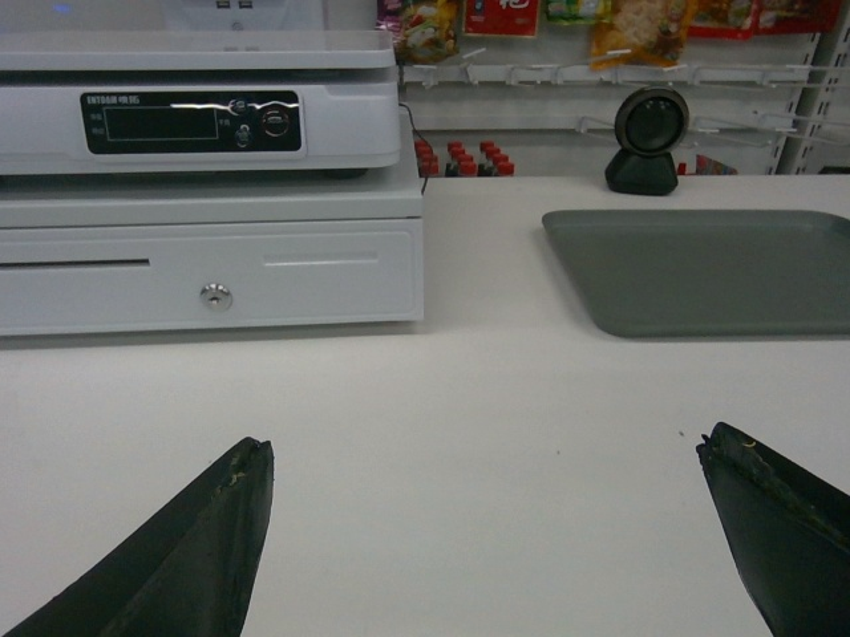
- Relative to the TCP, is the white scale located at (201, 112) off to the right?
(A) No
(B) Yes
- (A) No
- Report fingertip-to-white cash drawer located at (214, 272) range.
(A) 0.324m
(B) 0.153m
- (A) 0.324m
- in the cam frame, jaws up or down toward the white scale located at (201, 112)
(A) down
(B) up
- (B) up
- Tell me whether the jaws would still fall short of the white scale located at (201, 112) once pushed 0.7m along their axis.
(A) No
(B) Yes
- (A) No
